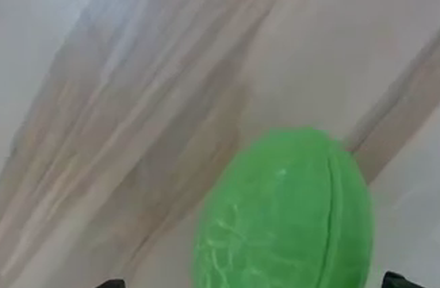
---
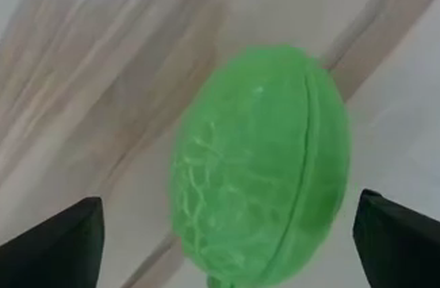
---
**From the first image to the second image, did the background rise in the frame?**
yes

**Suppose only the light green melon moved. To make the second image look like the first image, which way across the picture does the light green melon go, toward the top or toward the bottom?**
toward the bottom

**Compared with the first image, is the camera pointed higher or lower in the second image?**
lower

